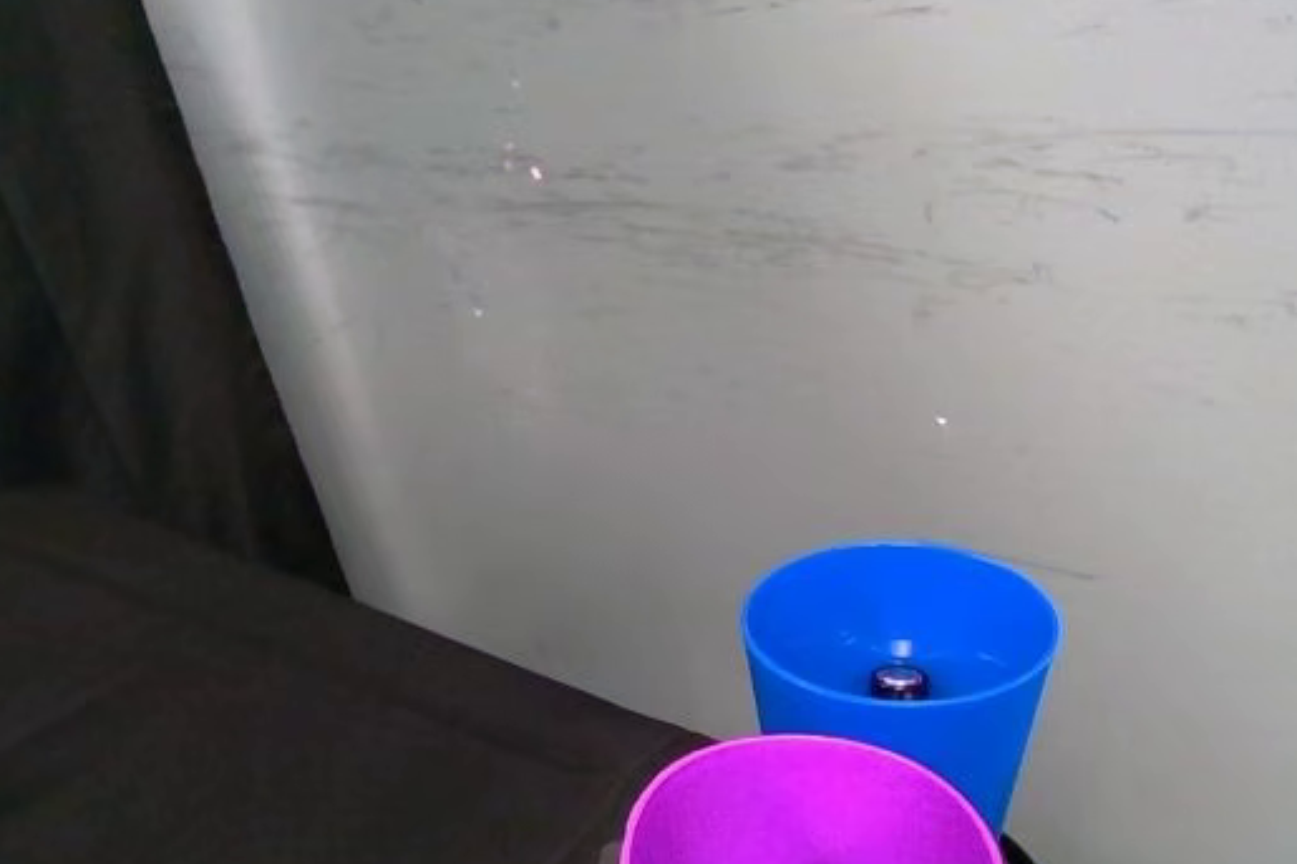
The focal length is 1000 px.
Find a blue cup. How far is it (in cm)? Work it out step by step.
Pixel: (839, 613)
Edges: (748, 596), (1036, 711)
Apparent size = √((1036 - 748)² + (711 - 596)²) = 310 px
True size ≈ 6.3 cm
Depth = focal length × true size / apparent size = 1000 × 6.3 / 310 = 20.3 cm
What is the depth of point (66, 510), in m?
0.676
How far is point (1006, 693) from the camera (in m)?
0.178
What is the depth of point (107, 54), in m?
0.714
